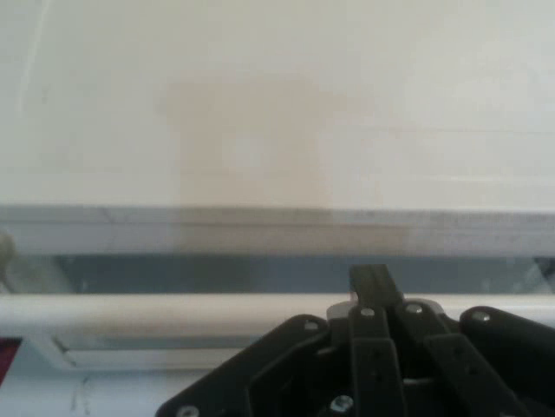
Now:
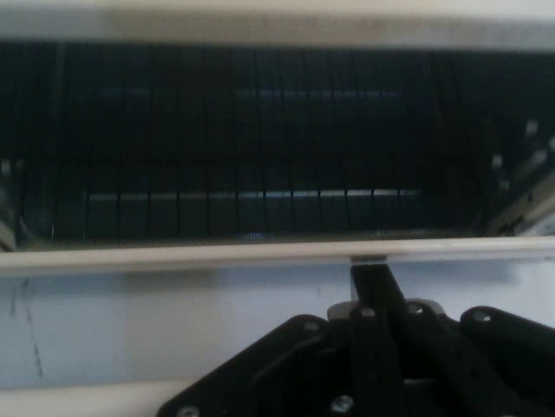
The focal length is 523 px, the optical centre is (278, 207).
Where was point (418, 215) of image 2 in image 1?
hidden
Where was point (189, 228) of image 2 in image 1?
hidden
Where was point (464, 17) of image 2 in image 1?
[429, 210]
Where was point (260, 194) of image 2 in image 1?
hidden
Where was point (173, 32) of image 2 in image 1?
[237, 220]
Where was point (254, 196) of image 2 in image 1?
hidden
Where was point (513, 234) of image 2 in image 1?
hidden
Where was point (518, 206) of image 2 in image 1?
hidden
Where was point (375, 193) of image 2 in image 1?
hidden
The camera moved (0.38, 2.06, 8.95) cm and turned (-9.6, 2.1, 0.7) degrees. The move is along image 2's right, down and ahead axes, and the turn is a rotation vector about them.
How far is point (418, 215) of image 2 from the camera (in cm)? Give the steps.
In image 1: hidden, so can't triangulate
Depth by eye ≈ 47.3 cm
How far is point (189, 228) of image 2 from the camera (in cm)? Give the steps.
In image 1: hidden, so can't triangulate
Depth by eye ≈ 45.4 cm
